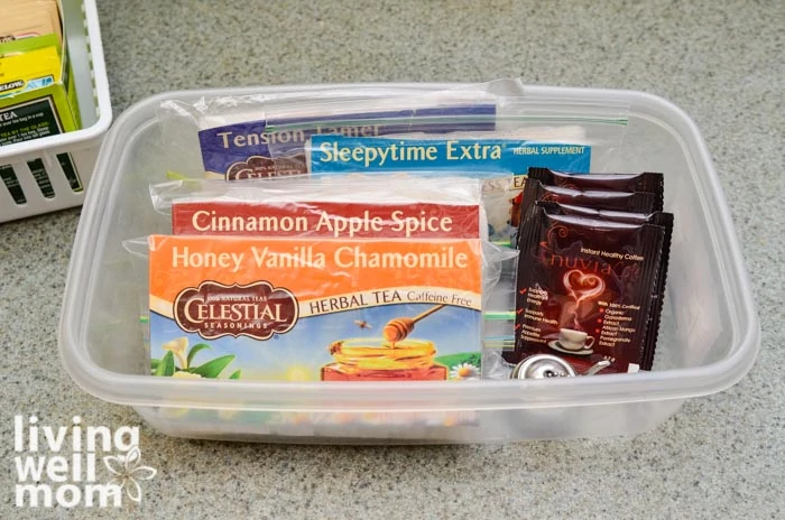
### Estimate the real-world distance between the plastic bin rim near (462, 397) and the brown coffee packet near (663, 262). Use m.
about 0.124 m

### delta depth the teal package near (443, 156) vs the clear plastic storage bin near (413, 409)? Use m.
about 0.081 m

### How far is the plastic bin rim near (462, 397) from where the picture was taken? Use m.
about 0.498 m

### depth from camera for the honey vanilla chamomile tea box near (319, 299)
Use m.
about 0.531 m

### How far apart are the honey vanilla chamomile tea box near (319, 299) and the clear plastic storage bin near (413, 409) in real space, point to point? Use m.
about 0.065 m

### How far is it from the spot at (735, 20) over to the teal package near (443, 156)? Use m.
about 0.220 m

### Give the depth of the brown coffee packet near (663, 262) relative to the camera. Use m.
about 0.564 m

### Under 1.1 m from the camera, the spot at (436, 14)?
yes

